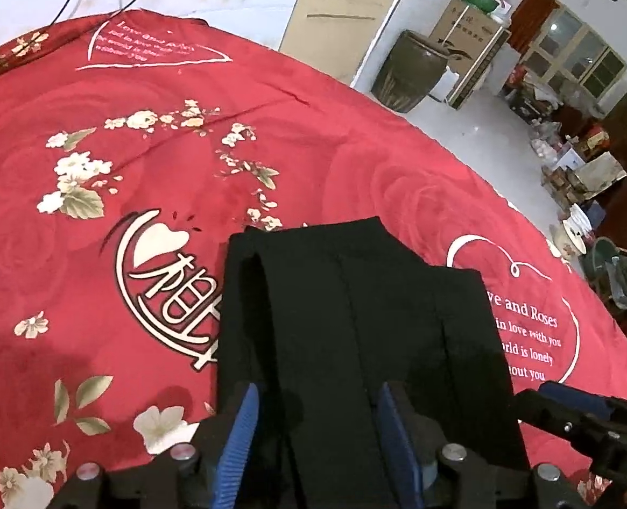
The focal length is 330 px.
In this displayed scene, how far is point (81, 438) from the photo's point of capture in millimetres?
125

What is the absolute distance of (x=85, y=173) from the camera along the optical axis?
219 mm

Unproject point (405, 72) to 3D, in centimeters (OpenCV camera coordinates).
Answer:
(53.4, -110.6, 171.0)

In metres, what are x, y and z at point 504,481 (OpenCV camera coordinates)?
(0.049, 0.055, 0.058)

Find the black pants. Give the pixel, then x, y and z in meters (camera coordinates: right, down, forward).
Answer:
(353, 362), at (0.022, 0.059, 0.175)

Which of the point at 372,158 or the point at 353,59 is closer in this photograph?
the point at 372,158

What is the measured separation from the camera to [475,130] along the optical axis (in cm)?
242.2

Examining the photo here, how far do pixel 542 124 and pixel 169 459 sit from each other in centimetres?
464.5

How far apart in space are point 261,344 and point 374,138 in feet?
0.986

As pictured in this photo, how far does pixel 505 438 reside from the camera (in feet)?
0.575

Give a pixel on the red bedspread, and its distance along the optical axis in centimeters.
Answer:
[52,255], 17.5 centimeters

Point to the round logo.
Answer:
(165, 298)

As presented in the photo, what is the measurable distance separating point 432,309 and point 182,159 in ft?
0.757

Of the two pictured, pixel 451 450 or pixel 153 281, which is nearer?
pixel 451 450

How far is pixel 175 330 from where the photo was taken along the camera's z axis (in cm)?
18.1

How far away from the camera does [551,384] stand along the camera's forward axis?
0.176m

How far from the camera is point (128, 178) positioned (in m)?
0.230

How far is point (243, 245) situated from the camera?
213 mm

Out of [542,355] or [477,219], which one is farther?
[477,219]

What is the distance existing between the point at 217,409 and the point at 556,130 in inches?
173.22
